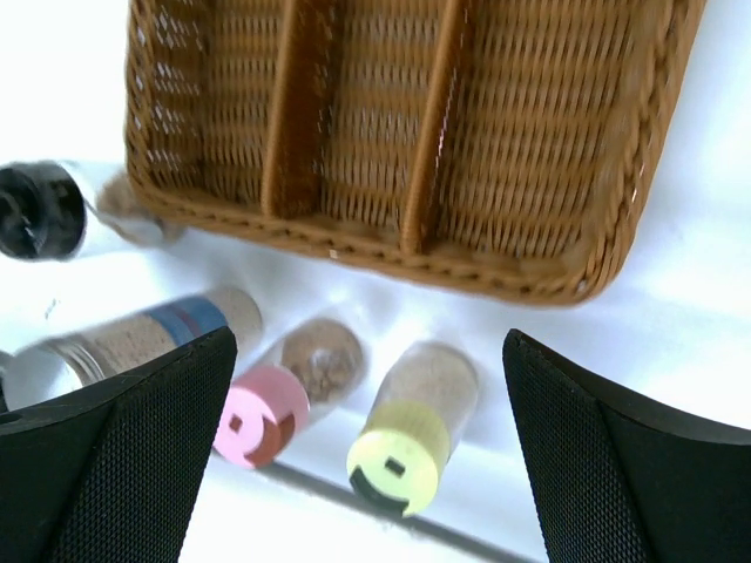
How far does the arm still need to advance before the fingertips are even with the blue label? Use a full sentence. The forward offset of the blue label from the gripper's fingertips along the gripper's axis is 8.6 cm.
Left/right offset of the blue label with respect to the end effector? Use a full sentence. Compared with the fingertips, the blue label sits off to the side by 11.8 cm to the left.
